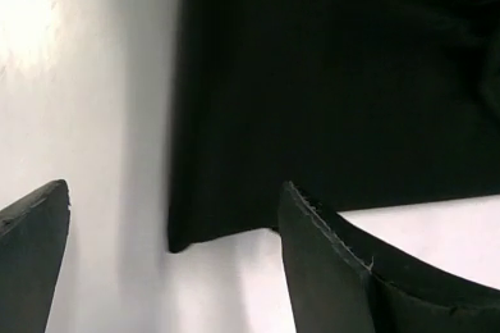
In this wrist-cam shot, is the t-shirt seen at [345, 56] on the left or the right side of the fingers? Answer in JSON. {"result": "right"}
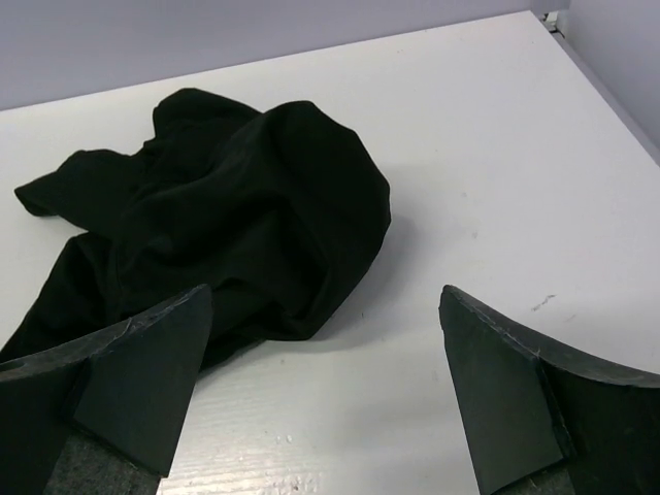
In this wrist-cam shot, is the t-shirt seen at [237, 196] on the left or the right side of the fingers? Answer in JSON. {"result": "left"}
